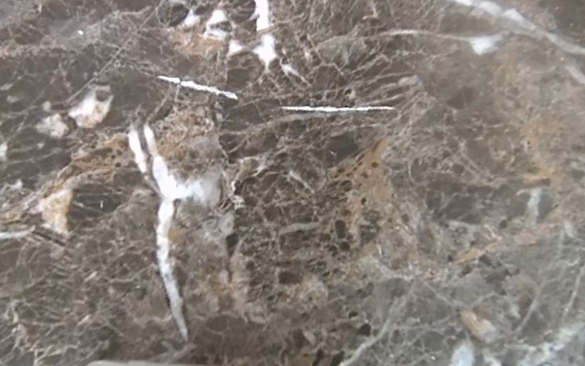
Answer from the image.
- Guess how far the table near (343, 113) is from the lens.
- 17.2 cm
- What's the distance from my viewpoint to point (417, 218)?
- 16.5 cm
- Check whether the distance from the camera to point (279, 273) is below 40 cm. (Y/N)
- Y
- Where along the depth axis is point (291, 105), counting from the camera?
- 17.3 cm
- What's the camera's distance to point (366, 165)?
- 16.8 cm
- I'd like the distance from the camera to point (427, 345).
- 15.7 cm
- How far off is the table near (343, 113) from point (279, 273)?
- 5.7 cm
